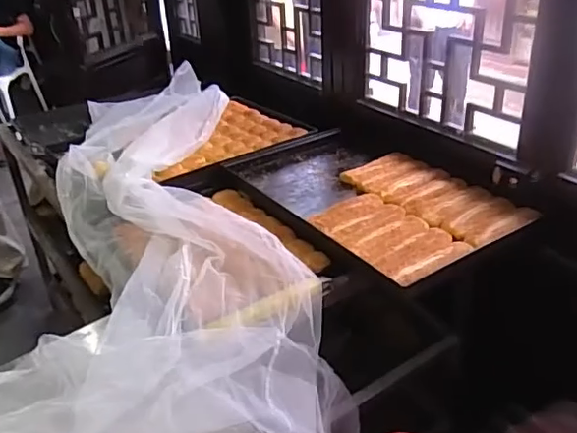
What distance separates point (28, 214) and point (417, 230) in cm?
141.5

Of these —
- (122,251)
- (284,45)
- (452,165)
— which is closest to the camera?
(122,251)

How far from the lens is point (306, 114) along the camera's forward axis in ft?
5.801

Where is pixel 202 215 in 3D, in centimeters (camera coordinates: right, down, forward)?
(-16.2, -0.3, 107.6)

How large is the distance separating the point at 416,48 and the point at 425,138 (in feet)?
0.690

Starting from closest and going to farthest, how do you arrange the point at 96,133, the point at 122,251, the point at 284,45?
the point at 122,251 < the point at 96,133 < the point at 284,45

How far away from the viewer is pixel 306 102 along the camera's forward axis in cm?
175.7

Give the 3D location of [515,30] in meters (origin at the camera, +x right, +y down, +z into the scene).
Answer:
(0.447, -0.365, 1.087)

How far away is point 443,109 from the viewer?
1.281 metres

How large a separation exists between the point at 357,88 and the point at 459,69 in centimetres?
33.0

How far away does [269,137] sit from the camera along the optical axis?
1.522 m

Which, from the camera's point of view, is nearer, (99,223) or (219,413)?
(219,413)

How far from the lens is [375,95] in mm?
1445

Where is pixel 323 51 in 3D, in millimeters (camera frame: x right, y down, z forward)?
(99, -457, 1557)

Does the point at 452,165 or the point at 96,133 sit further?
the point at 96,133

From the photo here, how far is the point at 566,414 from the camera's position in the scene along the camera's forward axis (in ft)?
3.864

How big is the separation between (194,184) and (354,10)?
0.600 meters

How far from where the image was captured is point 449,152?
1.283 metres

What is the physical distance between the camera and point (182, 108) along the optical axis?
5.000 feet

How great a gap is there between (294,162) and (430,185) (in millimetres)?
359

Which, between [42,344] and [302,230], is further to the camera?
[302,230]

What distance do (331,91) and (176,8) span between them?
1070 millimetres

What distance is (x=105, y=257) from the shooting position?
3.633 ft
